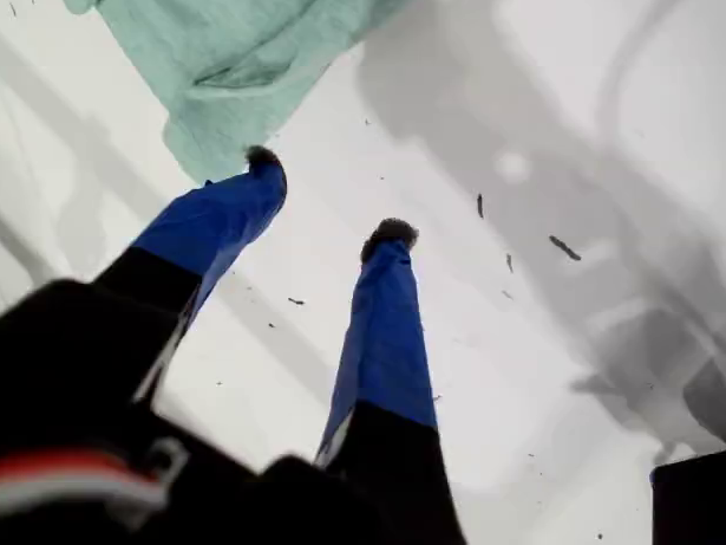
Input: At what distance from the camera does the spot at (52,150) appear, in millimetres?
Output: roughly 365 millimetres
Input: Please compare the spot at (672,75) and the spot at (207,363) and say which is nearer to the camera.
Output: the spot at (672,75)
Input: closer one? the spot at (70,39) / the spot at (550,226)
Output: the spot at (550,226)
Input: What distance is the spot at (725,222) from the camera at, in millimetres?
Output: roughly 197 millimetres
Input: Range to the spot at (475,105), in millimetres?
Output: roughly 219 millimetres
